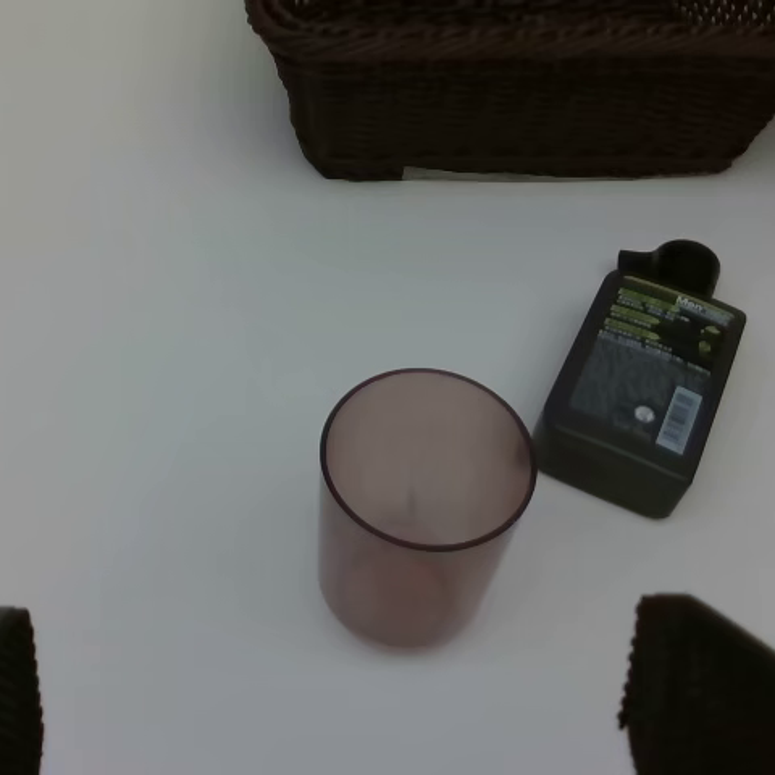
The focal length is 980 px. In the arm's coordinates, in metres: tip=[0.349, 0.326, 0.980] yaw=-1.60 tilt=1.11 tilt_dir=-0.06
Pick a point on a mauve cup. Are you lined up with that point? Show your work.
Mauve cup: at (427, 501)
Going straight down, the gripper lands: below the picture
Error right in the picture ≈ 0.056 m
Error up in the picture ≈ 0.148 m
Picture right, in the arm's axes = (cos(yaw), sin(yaw)) = (cos(-1.60), sin(-1.60)) = (-0.029, -1.000)
Picture up, in the arm's axes = (-sin(yaw), cos(yaw)) = (1.000, -0.029)
Move = error right * picture right + error up * picture up = 0.056 * (-0.029, -1.000) + 0.148 * (1.000, -0.029) = (0.146, -0.060) m
Target = tip + move = (0.349, 0.326) + (0.146, -0.060) = (0.495, 0.266) m
Distance to move = sqrt(0.146^2 + (-0.060)^2) = 0.158 m
Lined up (within 0.02 m)? 0.158 >= 0.02, so no
